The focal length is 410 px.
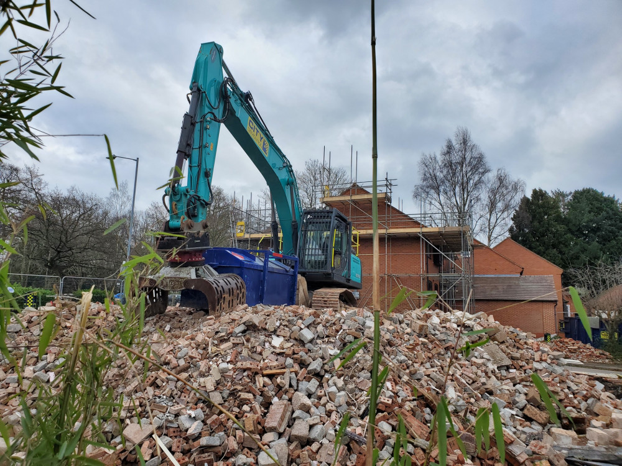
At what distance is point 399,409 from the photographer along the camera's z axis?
4.46 meters

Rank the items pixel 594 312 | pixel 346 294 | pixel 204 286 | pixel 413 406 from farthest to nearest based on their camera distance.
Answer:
pixel 594 312, pixel 346 294, pixel 204 286, pixel 413 406

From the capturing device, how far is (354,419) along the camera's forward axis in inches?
170

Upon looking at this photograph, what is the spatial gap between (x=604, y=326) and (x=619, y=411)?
17186 millimetres

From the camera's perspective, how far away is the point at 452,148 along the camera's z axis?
3045 centimetres

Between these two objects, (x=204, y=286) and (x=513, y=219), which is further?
(x=513, y=219)

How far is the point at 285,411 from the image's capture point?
4.24 m

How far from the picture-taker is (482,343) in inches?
43.3

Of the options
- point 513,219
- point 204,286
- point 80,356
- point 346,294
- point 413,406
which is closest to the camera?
point 80,356

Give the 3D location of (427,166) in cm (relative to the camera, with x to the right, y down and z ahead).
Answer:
(874, -504, 3072)

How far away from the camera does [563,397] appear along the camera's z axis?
617cm

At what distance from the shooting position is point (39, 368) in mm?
4875

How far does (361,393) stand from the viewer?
4738 mm

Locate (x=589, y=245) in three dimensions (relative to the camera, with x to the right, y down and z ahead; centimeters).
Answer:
(2325, 107, 3406)

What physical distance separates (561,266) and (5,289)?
39537mm

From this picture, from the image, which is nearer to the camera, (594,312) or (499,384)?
(499,384)

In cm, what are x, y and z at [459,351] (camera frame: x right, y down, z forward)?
(42, 33, 114)

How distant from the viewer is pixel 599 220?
35.2m

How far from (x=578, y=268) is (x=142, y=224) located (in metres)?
32.9

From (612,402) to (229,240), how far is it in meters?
21.6

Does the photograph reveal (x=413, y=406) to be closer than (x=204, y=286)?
Yes

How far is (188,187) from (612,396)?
7.70 metres

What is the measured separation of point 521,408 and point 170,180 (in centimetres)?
589
